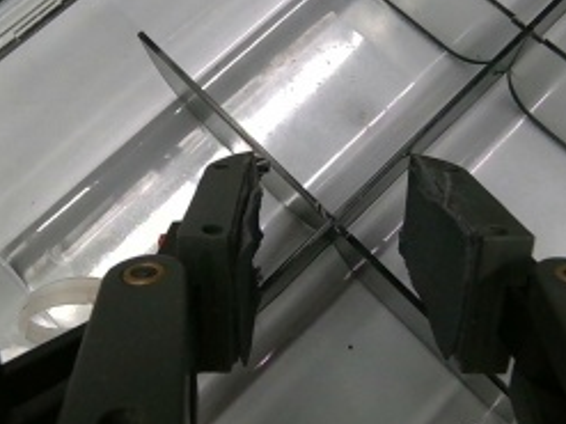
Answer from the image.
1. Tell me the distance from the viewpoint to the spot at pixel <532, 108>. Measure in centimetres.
12.0 cm
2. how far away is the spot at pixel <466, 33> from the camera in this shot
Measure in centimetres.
12.0 cm
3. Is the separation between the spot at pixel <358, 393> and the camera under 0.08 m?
no
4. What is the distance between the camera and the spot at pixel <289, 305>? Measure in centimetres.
11.6 cm
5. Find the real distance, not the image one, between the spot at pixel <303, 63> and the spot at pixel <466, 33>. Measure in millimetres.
42 mm
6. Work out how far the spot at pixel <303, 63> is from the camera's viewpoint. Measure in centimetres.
13.1 cm
